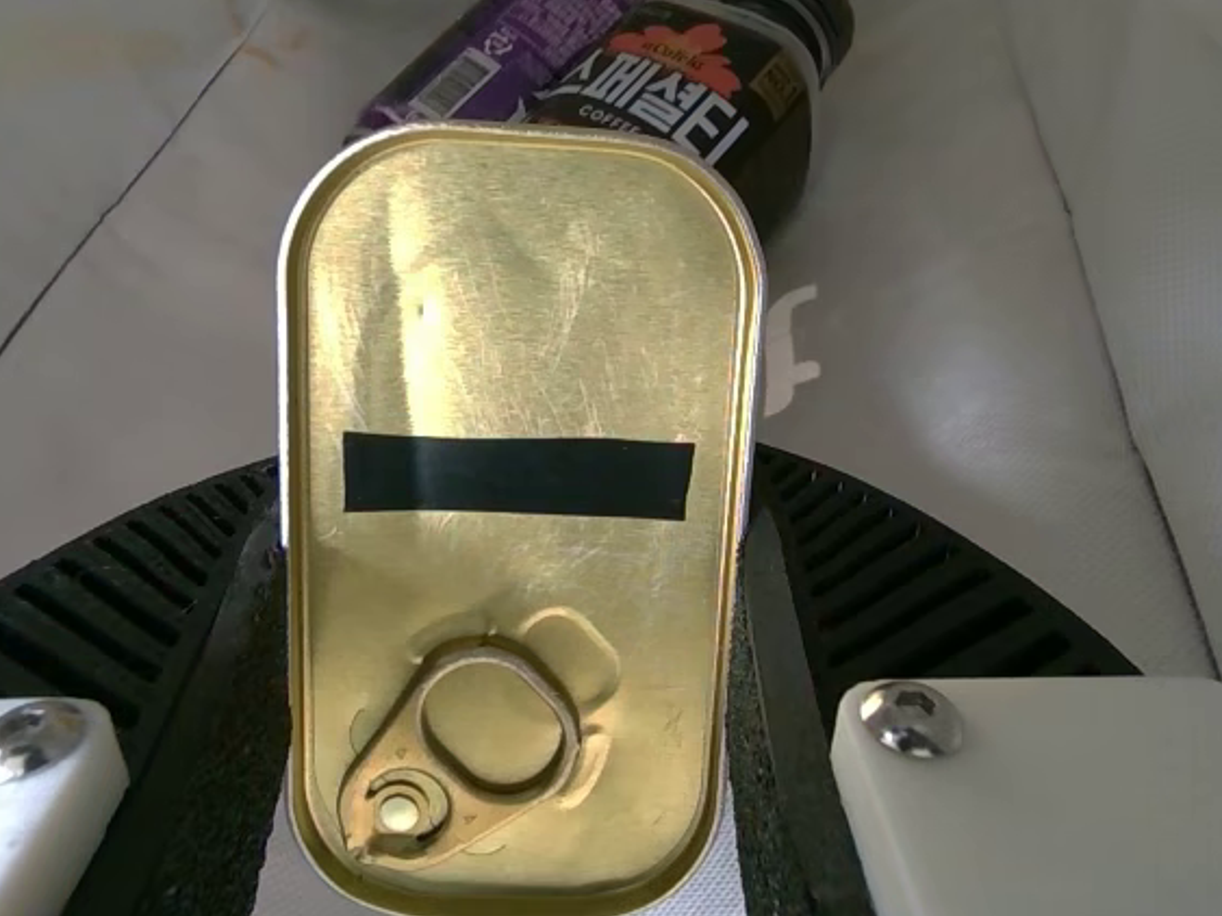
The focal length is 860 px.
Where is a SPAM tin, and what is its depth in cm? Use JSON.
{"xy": [517, 348], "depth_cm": 9.7}
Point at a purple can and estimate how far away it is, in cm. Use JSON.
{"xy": [504, 27], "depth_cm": 25.2}
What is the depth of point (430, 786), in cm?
9.8
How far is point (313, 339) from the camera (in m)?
0.095
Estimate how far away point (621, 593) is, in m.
0.099
